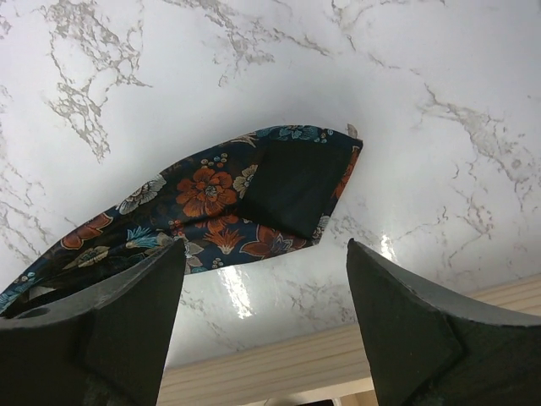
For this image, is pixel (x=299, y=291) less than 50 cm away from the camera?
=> yes
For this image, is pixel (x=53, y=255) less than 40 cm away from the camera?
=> yes
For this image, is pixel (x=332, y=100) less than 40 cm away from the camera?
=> yes
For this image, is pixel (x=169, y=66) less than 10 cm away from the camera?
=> no
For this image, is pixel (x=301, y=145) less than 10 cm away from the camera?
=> no
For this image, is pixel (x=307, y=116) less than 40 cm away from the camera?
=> yes
